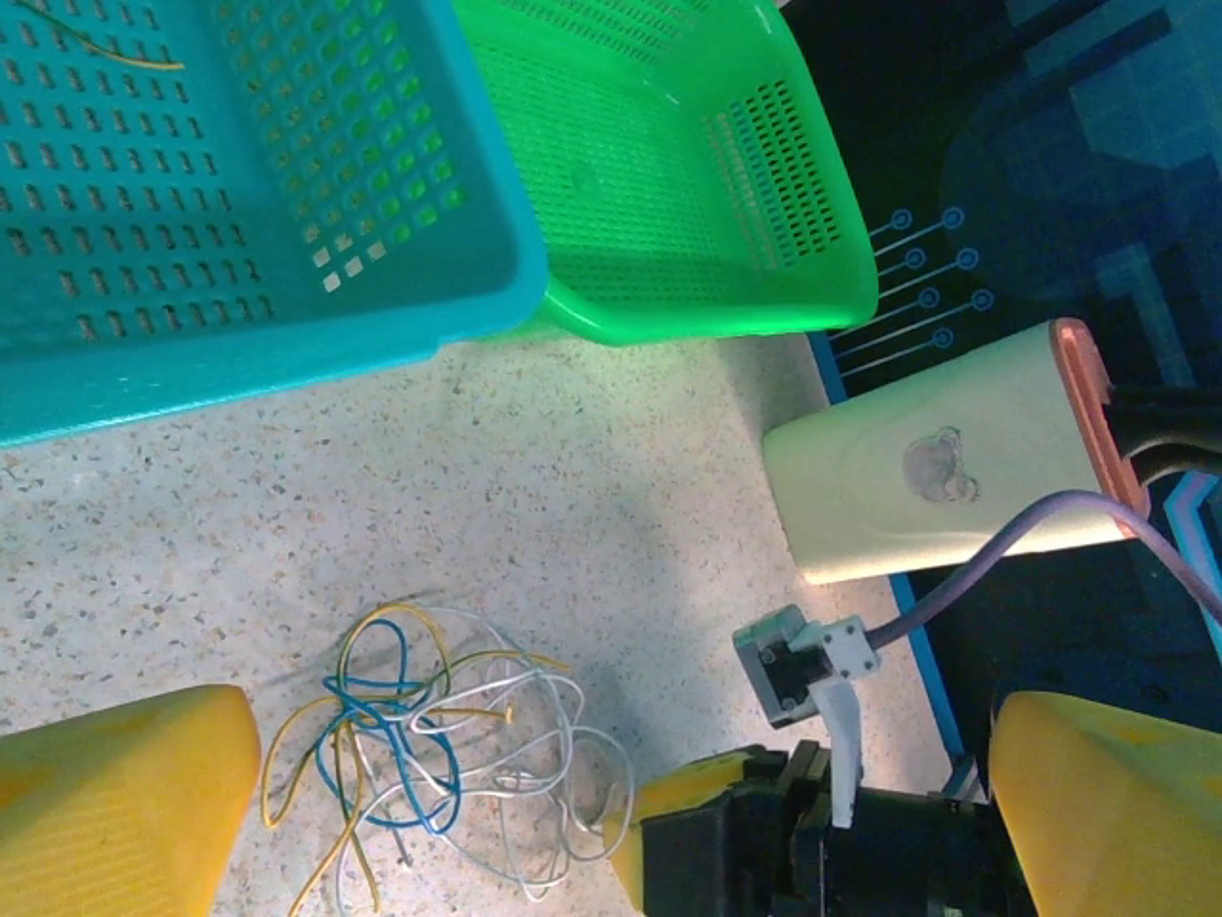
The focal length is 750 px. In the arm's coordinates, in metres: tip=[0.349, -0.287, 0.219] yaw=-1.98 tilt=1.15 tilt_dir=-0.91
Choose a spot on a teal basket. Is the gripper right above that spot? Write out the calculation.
Teal basket: pixel (294, 209)
Spot straight below the gripper: (125, 773)
Gap right in the picture ≈ -0.002 m
Gap up in the picture ≈ 0.206 m
Picture right, in the arm's axes = (cos(yaw), sin(yaw)) = (cos(-1.98), sin(-1.98)) = (-0.398, -0.917)
Picture up, in the arm's axes = (-sin(yaw), cos(yaw)) = (0.917, -0.398)
Move = gap right · picture right + gap up · picture up = -0.002 · (-0.398, -0.917) + 0.206 · (0.917, -0.398) = (0.190, -0.080) m
Target = tip + move = (0.349, -0.287) + (0.190, -0.080) = (0.539, -0.367) m
Distance to move = √(0.190² + (-0.080)²) = 0.206 m
Lined up (within 0.02 m)? 0.206 ≥ 0.02, so no
